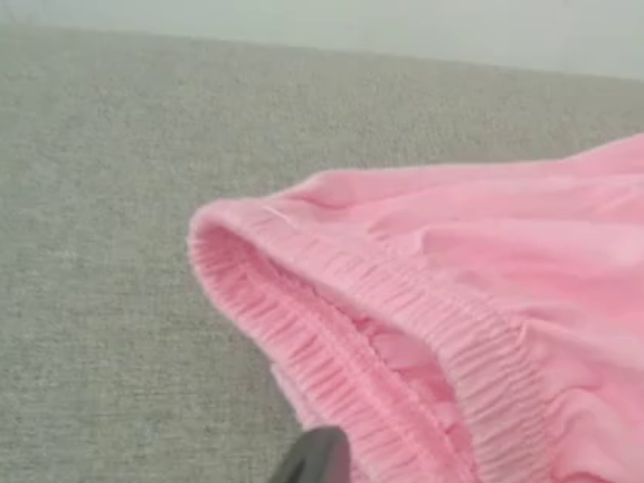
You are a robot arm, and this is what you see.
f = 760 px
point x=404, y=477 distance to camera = 0.152 m
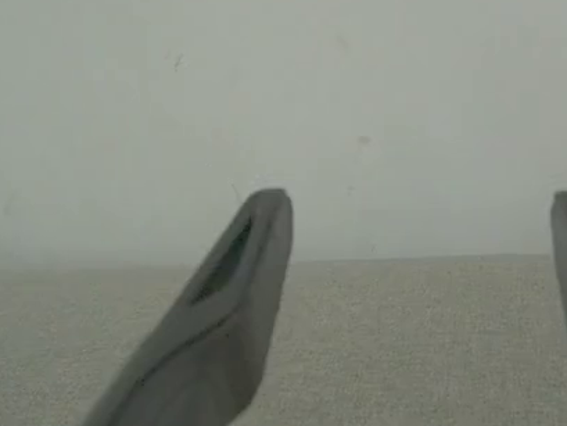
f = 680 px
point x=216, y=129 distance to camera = 0.661 m
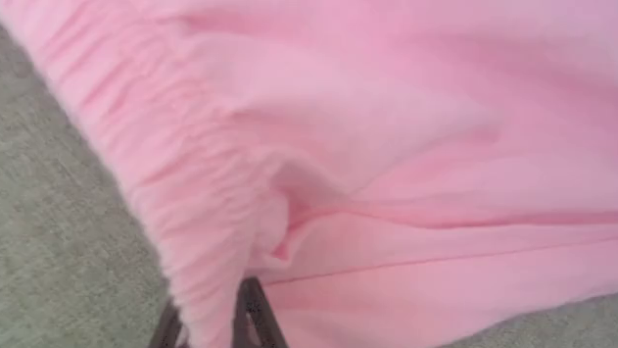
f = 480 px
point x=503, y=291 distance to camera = 0.137 m
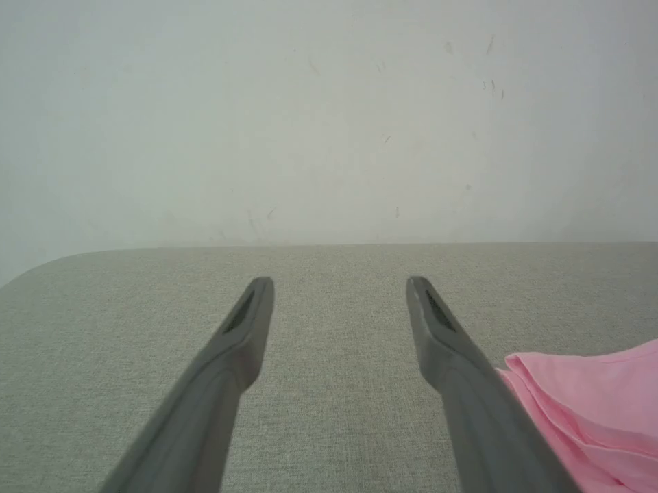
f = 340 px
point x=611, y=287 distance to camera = 0.350 m
